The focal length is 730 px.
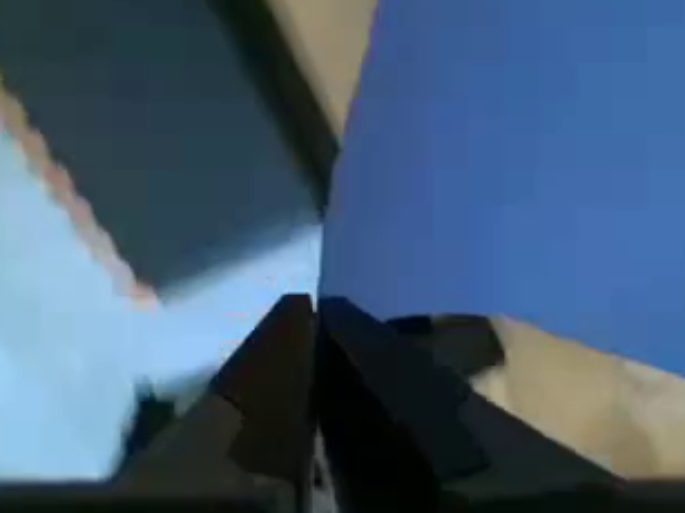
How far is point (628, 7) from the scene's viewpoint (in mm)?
209

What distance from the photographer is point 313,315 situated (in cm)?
9.6

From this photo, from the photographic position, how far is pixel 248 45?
21.3cm

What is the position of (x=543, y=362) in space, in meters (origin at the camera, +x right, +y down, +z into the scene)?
(0.070, 0.037, 0.271)

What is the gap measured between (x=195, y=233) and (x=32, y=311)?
7.8 centimetres

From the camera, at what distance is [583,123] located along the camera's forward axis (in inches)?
8.67

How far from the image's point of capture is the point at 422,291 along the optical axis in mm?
234

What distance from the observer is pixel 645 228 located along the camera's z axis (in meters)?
0.238

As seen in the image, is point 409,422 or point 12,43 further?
point 12,43

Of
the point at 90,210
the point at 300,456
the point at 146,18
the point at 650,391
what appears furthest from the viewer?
the point at 650,391

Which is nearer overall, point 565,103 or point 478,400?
point 478,400

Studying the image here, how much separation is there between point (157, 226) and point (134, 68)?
0.181ft

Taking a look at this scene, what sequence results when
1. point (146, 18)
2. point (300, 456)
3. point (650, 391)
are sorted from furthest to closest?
point (650, 391) → point (146, 18) → point (300, 456)

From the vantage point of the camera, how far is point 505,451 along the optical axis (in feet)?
0.214

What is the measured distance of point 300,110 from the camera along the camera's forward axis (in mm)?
224

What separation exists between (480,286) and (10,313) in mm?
175

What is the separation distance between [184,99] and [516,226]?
0.110 metres

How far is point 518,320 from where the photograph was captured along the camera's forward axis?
0.825ft

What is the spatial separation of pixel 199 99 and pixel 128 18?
3.2cm

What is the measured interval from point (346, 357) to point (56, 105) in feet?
0.564

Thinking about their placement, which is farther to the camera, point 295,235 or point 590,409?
point 590,409

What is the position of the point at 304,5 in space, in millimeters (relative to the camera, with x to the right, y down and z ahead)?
(-11, -74, 210)

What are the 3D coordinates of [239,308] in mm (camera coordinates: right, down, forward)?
(-38, 19, 264)
